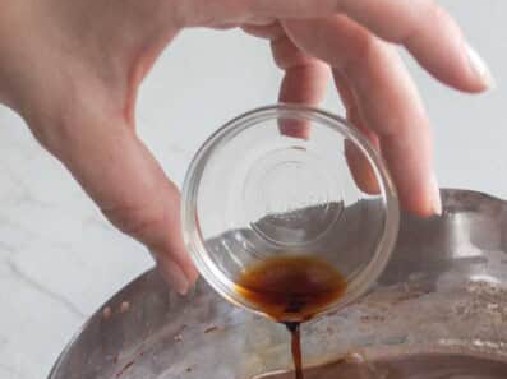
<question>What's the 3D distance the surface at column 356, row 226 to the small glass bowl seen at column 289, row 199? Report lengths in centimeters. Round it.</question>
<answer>About 2 centimeters.</answer>
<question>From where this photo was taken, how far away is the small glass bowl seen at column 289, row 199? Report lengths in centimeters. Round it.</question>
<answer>Roughly 79 centimeters from the viewpoint.</answer>
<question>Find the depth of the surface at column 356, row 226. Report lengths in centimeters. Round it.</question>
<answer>Roughly 79 centimeters from the viewpoint.</answer>
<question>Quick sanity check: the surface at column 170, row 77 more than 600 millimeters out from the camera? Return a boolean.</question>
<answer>true</answer>
